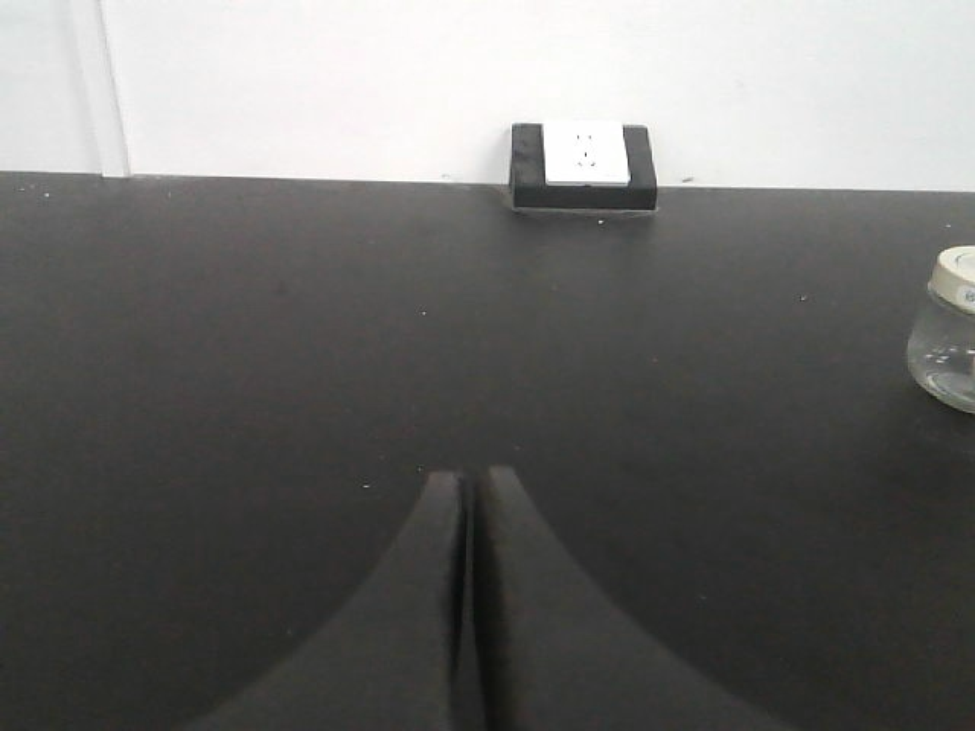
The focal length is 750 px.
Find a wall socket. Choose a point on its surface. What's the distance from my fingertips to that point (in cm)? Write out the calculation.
Where the fingertips would meet: at (471, 518), depth ≈ 12.0 cm
Wall socket: at (584, 151), depth ≈ 78.3 cm
Ahead = object depth - fingertip depth = 78.3 - 12.0 = 66.3 cm
Right of the fingertips ≈ 11.9 cm
Down from the fingertips ≈ -21.8 cm
Straight-line distance = √(ahead² + right² + down²) = √(66.3² + 11.9² + (-21.8)²) = 70.8 cm
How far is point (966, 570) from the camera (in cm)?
32.4
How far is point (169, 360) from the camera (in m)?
0.466
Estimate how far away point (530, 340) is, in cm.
50.4
